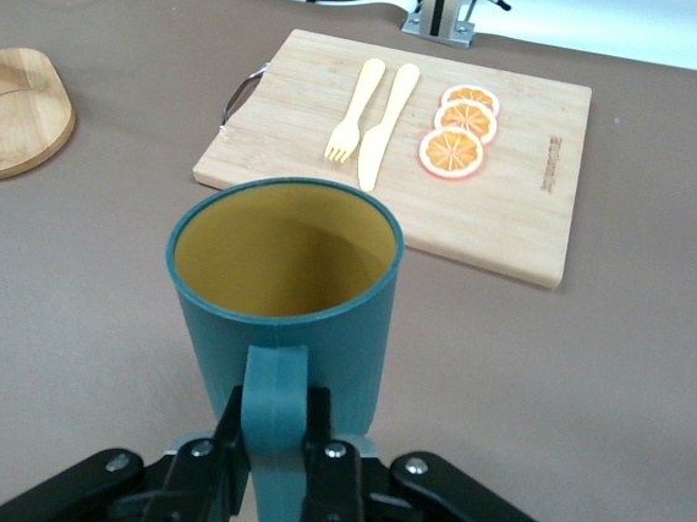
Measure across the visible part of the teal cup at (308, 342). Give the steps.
Actual span ≈ 6.9 cm
Edges: (202, 376), (389, 318)
Span in pixels = sqrt((389 - 202)^2 + (376 - 318)^2) = 196 px
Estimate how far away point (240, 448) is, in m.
0.132
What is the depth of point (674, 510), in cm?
28.9
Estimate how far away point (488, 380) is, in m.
0.338
